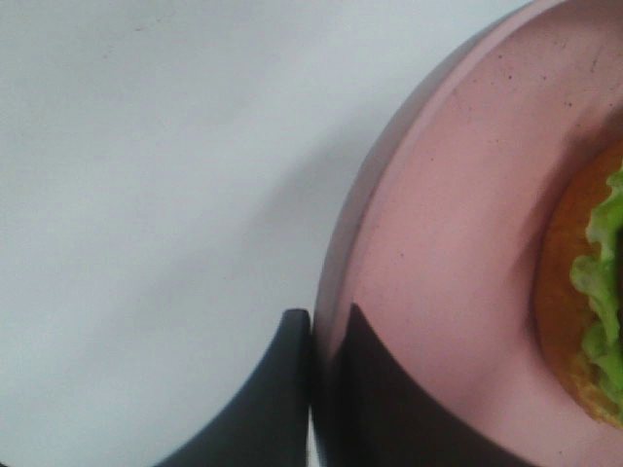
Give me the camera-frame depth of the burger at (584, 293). The depth is 14.1 centimetres.
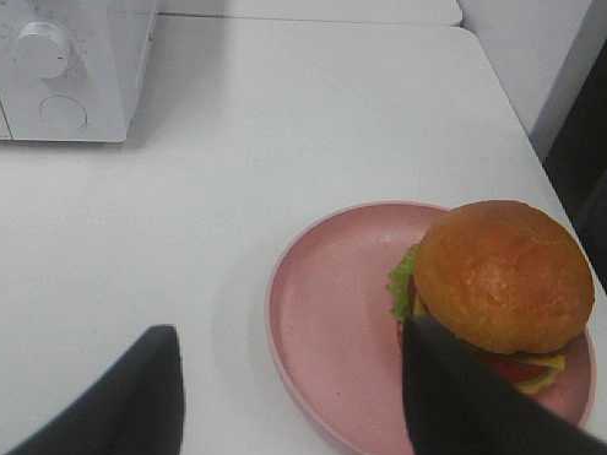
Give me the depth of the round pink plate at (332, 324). The depth is 42.3 centimetres.
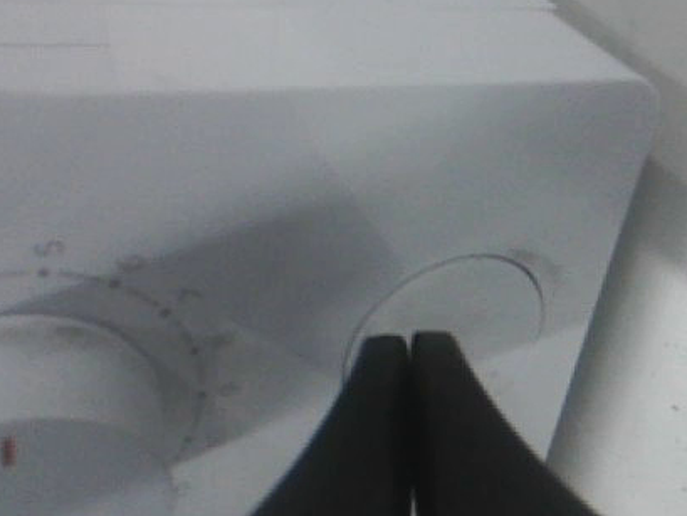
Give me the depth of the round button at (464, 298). The depth is 13.2 centimetres.
